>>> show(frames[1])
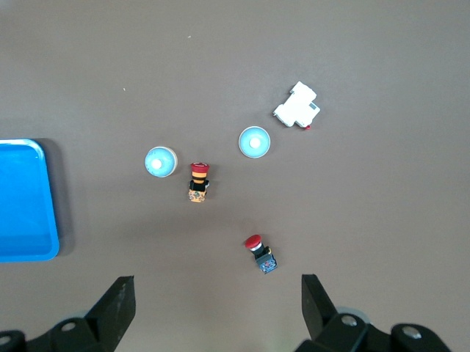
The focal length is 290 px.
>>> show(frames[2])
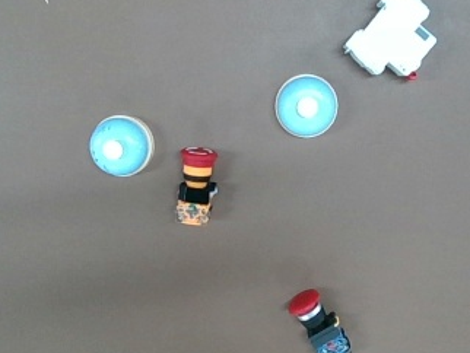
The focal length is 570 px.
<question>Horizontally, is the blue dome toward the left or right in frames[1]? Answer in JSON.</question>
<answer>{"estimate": "left"}</answer>
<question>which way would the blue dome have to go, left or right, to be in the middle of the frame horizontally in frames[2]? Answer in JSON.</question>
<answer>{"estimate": "left"}</answer>
